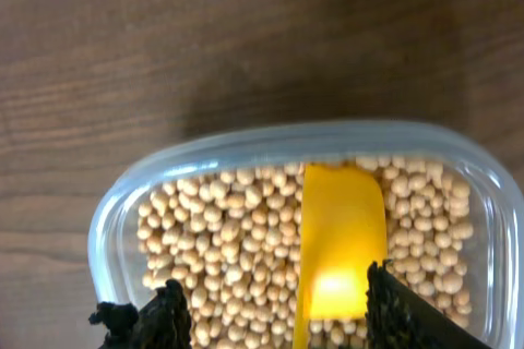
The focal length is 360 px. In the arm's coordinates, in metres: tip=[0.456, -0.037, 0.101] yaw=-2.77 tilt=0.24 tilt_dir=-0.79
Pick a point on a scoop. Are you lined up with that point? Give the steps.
Scoop: at (342, 241)
Where the gripper would land: (278, 240)
Offset right in the image: about 0.024 m
Offset up in the image: about 0.004 m
Image right, in the arm's axes = (cos(yaw), sin(yaw)) = (cos(-2.77), sin(-2.77)) = (-0.932, -0.363)
Image up, in the arm's axes = (-sin(yaw), cos(yaw)) = (0.363, -0.932)
Move = offset right * image right + offset up * image up = 0.024 * (-0.932, -0.363) + 0.004 * (0.363, -0.932) = (-0.021, -0.012) m
Goal = tip + move = (0.456, -0.037) + (-0.021, -0.012) = (0.435, -0.049) m
Distance to move = sqrt((-0.021)^2 + (-0.012)^2) = 0.024 m
Lined up (within 0.02 m)? 0.024 >= 0.02, so no
